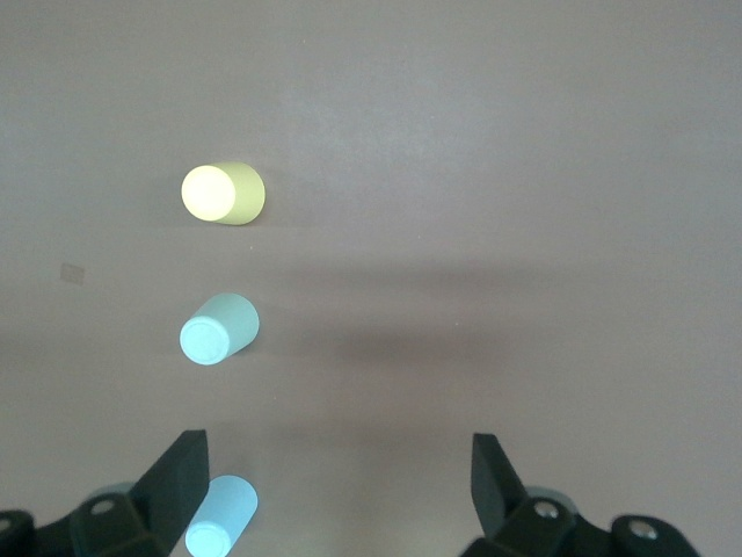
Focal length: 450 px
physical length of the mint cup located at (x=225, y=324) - 10 centimeters.
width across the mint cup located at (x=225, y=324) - 6 centimeters.
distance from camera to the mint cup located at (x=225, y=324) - 50 centimeters.
